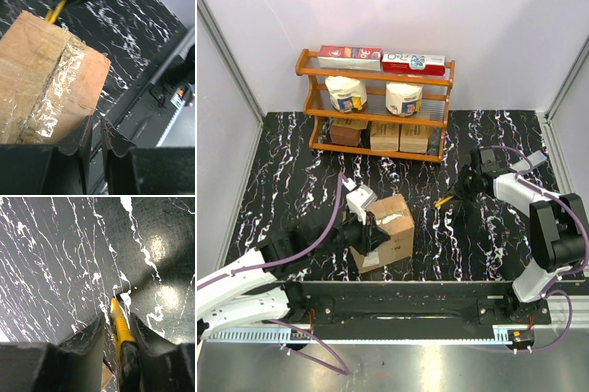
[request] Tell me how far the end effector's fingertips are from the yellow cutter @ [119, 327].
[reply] 2.0 centimeters
